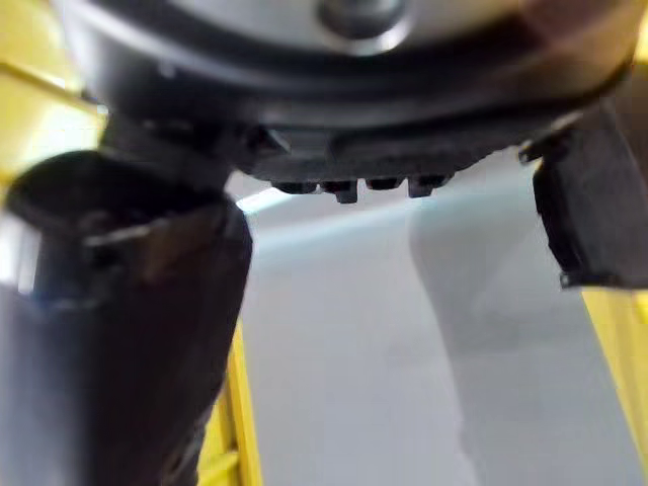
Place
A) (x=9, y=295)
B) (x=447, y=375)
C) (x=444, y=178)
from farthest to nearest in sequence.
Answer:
(x=447, y=375)
(x=444, y=178)
(x=9, y=295)

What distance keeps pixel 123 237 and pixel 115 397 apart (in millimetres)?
24

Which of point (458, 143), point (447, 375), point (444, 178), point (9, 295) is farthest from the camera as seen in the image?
point (447, 375)

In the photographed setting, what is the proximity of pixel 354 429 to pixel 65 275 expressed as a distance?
3.000 feet

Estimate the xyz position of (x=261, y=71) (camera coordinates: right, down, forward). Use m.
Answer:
(-0.011, -0.028, 0.048)

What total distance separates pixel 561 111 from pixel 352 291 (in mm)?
819

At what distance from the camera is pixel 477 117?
5.7 centimetres

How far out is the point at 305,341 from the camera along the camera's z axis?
35.14 inches

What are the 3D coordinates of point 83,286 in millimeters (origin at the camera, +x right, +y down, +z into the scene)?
(-31, 5, 38)

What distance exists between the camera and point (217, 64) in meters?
0.047

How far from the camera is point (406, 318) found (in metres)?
0.807

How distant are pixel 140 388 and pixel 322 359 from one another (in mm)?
870

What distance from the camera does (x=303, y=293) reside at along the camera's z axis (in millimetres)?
912

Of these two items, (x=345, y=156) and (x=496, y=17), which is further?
(x=345, y=156)

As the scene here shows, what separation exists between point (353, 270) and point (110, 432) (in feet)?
2.719

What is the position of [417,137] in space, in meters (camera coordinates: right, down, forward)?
(0.017, -0.022, 0.060)

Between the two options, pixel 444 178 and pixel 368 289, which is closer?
pixel 444 178

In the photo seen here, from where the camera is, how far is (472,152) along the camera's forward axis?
2.68 inches

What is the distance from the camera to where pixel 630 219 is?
20.5 cm

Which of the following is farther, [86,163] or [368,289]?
[368,289]

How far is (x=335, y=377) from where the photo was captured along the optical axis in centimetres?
84.8

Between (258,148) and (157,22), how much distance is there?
2.5 cm

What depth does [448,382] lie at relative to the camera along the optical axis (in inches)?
29.74
